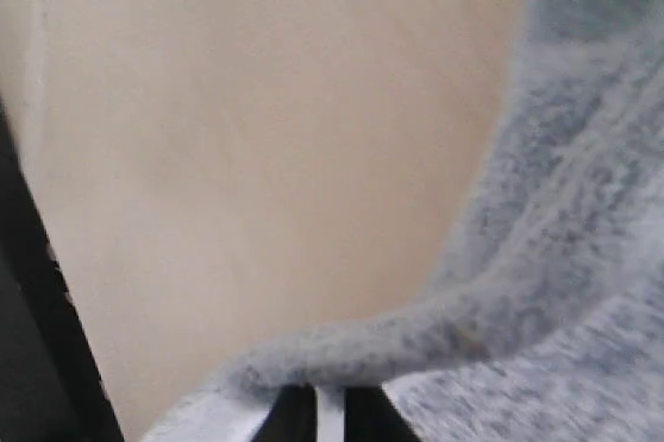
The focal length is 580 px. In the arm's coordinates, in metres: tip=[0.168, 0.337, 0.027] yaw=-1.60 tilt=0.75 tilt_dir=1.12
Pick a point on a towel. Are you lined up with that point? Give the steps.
Towel: pixel (586, 276)
Going straight down, the gripper lands at: (411, 384)
Error right in the picture ≈ 0.039 m
Error up in the picture ≈ 0.030 m
Picture right, in the arm's axes = (cos(yaw), sin(yaw)) = (cos(-1.60), sin(-1.60)) = (-0.029, -1.000)
Picture up, in the arm's axes = (-sin(yaw), cos(yaw)) = (1.000, -0.029)
Move = error right × picture right + error up × picture up = 0.039 × (-0.029, -1.000) + 0.030 × (1.000, -0.029) = (0.029, -0.040) m
New position = tip + move = (0.168, 0.337) + (0.029, -0.040) = (0.197, 0.297) m
Length of the move = √(0.029² + (-0.040)²) = 0.049 m
Lined up (within 0.02 m)? 0.049 ≥ 0.02, so no
